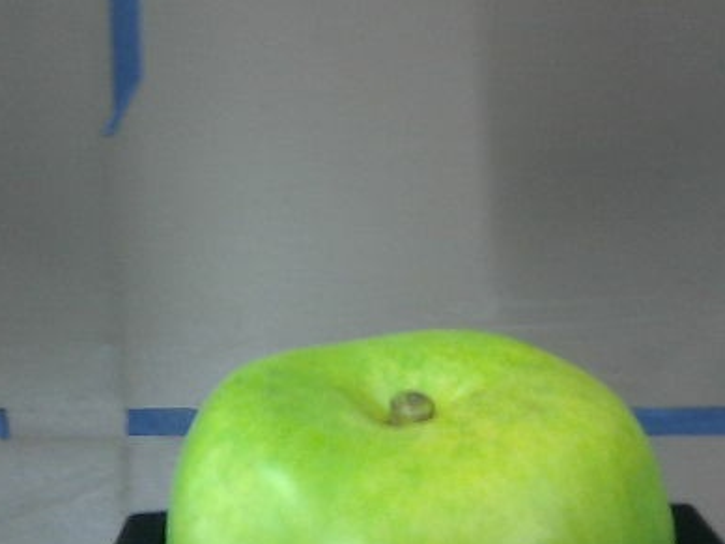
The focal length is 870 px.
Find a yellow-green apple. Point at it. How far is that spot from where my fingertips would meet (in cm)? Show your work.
Where the fingertips would meet: pixel (405, 537), depth ~ 16.0 cm
Yellow-green apple: pixel (423, 507), depth ~ 13.0 cm
Ahead = object depth - fingertip depth = 13.0 - 16.0 = -3.0 cm
Right of the fingertips ~ 0.0 cm
Down from the fingertips ~ -1.5 cm
Distance = sqrt(ahead**2 + right**2 + down**2) = sqrt((-3.0)**2 + 0.0**2 + (-1.5)**2) = 3.4 cm
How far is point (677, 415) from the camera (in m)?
0.288
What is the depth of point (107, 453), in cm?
30.4
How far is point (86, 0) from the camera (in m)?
0.281
